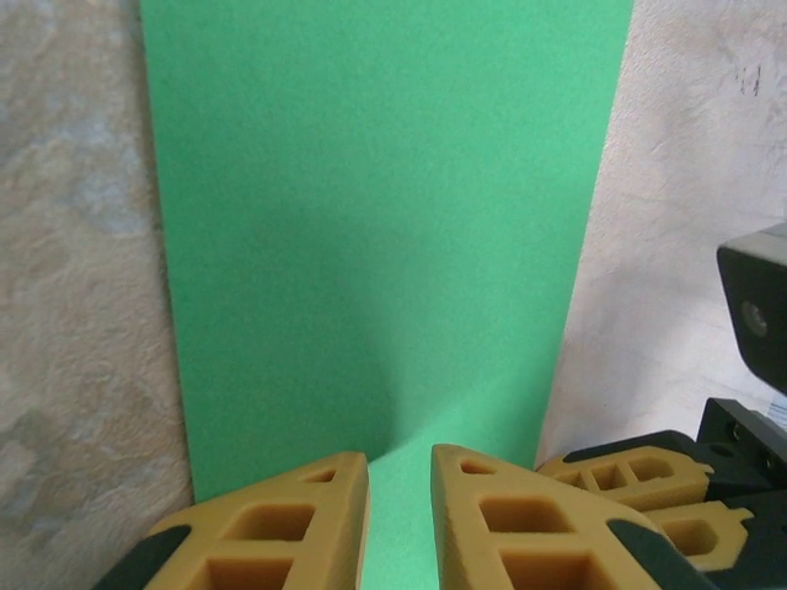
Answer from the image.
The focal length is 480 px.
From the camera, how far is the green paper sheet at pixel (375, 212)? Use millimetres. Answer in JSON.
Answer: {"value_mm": 77}
